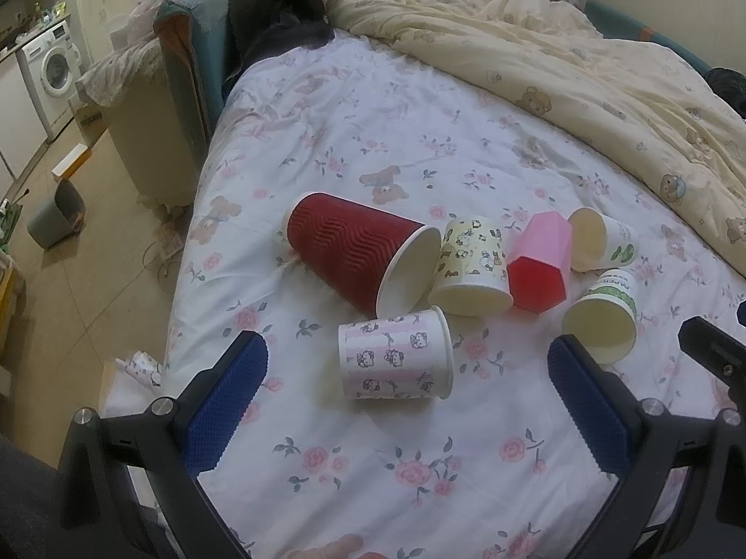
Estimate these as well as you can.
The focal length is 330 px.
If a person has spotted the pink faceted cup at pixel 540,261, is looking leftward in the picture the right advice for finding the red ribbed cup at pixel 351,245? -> Yes.
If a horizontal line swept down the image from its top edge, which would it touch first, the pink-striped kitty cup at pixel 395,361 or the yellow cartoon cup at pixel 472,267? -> The yellow cartoon cup.
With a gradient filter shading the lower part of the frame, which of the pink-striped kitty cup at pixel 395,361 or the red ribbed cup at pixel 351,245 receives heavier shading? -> The pink-striped kitty cup.
